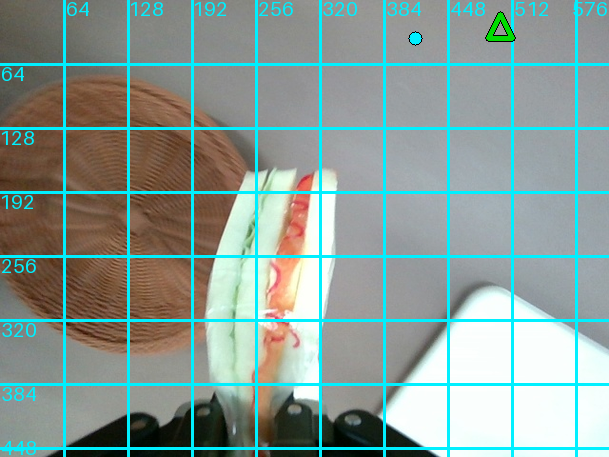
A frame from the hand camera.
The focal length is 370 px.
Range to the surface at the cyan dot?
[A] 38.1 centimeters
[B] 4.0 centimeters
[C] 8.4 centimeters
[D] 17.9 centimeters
A
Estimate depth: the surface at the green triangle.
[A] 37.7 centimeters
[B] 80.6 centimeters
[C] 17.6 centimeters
A
